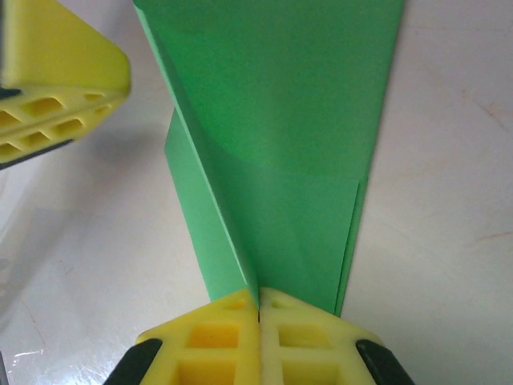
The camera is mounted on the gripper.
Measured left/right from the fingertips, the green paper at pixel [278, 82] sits 0.6 centimetres right.
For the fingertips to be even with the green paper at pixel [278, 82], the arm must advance 4.5 centimetres.
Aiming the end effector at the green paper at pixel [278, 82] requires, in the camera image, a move up.
